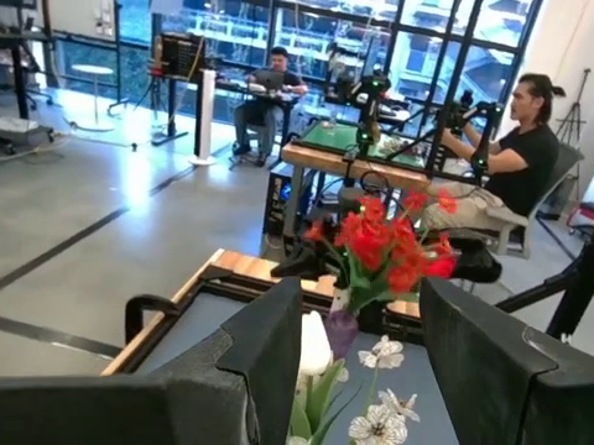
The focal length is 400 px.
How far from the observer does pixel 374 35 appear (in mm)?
4281

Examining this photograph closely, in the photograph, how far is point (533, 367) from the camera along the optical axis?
0.057 m

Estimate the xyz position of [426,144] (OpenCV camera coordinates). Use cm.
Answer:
(79.3, -48.0, 240.4)

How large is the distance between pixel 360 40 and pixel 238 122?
5.327 ft

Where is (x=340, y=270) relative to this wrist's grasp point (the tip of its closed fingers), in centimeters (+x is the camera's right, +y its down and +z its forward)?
(5.7, 5.9, 55.6)

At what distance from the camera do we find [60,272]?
2.273 m

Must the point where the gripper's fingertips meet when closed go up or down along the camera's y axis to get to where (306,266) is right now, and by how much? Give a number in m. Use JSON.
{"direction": "down", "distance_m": 0.056}

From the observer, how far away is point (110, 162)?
3.900 meters

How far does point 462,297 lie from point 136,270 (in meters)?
2.523

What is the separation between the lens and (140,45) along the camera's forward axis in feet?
15.468

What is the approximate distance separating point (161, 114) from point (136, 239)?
2726mm

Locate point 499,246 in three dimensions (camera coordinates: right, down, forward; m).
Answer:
(1.148, 0.136, 2.188)

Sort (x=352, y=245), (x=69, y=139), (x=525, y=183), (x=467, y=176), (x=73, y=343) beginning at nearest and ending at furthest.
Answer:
(x=352, y=245) < (x=73, y=343) < (x=525, y=183) < (x=467, y=176) < (x=69, y=139)

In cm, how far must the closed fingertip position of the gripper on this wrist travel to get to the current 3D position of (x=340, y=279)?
57.1

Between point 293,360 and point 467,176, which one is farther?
point 467,176

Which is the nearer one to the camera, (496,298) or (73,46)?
(496,298)

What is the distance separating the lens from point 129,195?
332.1 centimetres

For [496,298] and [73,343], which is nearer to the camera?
[73,343]

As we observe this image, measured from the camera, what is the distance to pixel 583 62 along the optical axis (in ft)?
13.684

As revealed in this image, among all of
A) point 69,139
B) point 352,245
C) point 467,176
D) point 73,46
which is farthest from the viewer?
point 73,46

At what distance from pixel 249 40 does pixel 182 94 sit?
1031 mm

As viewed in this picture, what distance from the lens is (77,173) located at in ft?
11.704

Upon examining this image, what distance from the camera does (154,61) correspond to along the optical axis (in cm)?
417.2

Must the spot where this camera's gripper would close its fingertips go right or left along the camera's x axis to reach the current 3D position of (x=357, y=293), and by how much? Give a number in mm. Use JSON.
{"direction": "right", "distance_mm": 80}

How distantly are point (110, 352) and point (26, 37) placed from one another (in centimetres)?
326.6

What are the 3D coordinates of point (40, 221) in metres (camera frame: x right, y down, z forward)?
(-1.685, -0.004, 2.745)

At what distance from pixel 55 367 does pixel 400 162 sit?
1917 millimetres
